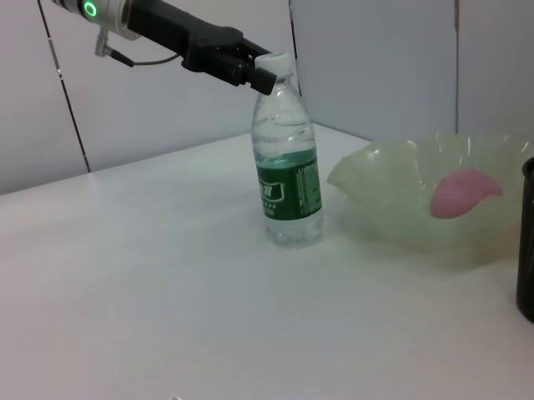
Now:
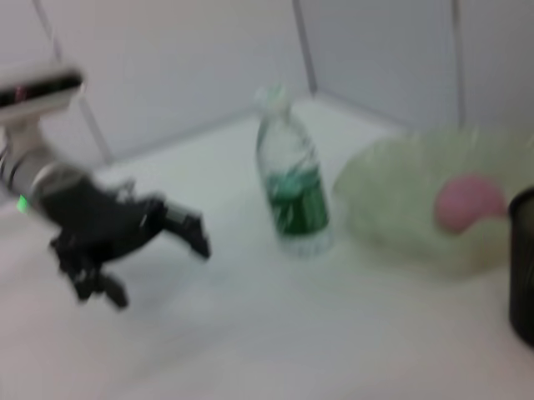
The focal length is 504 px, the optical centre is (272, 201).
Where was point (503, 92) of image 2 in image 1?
[501, 97]
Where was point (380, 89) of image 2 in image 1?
[372, 107]
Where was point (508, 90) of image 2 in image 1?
[506, 93]
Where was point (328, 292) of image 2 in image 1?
[318, 276]
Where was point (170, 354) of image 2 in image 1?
[140, 329]
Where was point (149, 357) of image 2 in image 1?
[115, 332]
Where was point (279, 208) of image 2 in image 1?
[270, 186]
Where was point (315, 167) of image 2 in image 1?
[311, 149]
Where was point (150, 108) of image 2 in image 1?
[137, 115]
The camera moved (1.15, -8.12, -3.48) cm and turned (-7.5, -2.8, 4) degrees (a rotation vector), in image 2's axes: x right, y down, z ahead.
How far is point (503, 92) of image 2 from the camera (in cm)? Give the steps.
Match in image 1: (501, 97)
Lens distortion: small
Corrected for the turn = (501, 97) rotated by (7.5, 2.8, -4) degrees = (530, 5)
Shift in y = 5 - 92 = -87 px
Pixels from centre = 5 - 201 = -196 px
Depth = (focal length * move down - pixels from centre * move ahead) / shift = (504 * (-8.12) - (-196) * (-3.48)) / (-87) = (-4092.48 - 682.08) / (-87) = -4774.56 / (-87) = 54.9 cm
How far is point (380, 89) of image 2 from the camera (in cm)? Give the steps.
Match in image 1: (372, 107)
Lens distortion: small
Corrected for the turn = (372, 107) rotated by (7.5, 2.8, -4) degrees = (392, 27)
Shift in y = 27 - 89 = -62 px
Pixels from centre = 27 - 201 = -174 px
Depth = (focal length * move down - pixels from centre * move ahead) / shift = (504 * (-8.12) - (-174) * (-3.48)) / (-62) = (-4092.48 - 605.52) / (-62) = -4698 / (-62) = 75.8 cm
